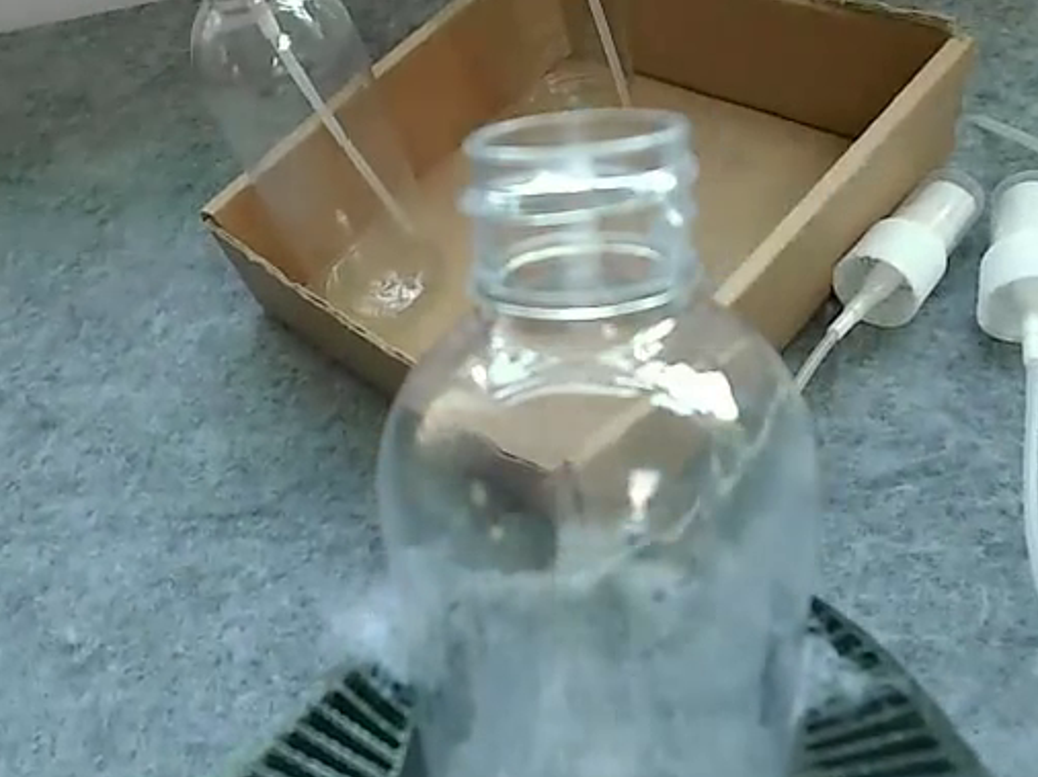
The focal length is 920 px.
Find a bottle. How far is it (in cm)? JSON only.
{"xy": [280, 58], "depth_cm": 22.4}
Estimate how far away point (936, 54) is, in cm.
23.1
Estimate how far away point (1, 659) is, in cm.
25.3
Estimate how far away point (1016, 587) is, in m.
0.198
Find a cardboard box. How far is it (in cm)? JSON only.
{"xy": [821, 99], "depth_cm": 27.5}
